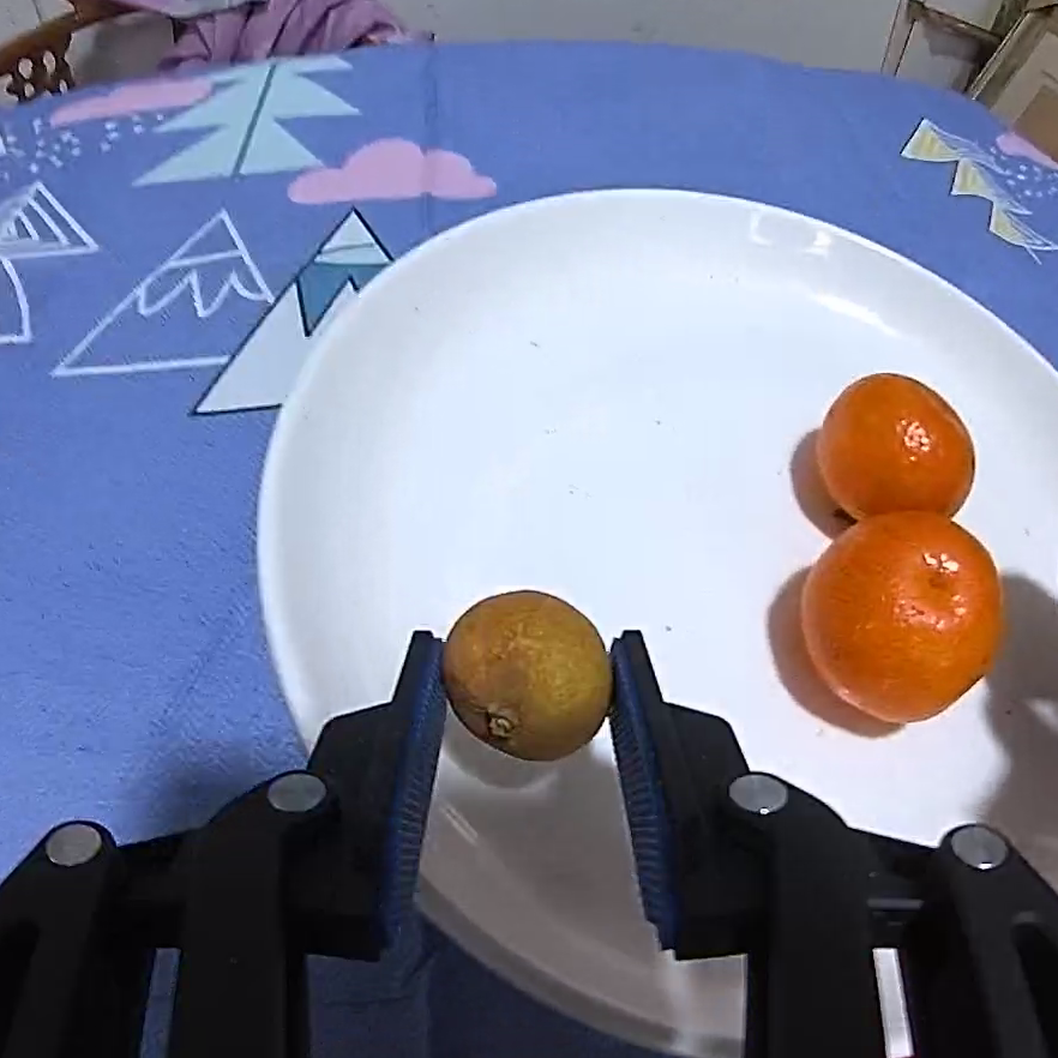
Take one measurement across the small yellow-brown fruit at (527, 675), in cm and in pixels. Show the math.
Real span ≈ 2.6 cm
Opposite edges: (527, 590), (527, 759)
Apparent span = 759 - 590 = 169 px
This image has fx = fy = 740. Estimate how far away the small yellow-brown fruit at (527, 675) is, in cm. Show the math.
Depth = focal length · real span / apparent span = 740 · 2.6 / 169 = 11.4 cm
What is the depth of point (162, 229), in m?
0.261
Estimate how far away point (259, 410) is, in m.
0.209
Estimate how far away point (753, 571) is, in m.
0.183
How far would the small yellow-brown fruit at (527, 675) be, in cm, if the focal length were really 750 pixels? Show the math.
Depth = focal length · real span / apparent span = 750 · 2.6 / 169 = 11.5 cm
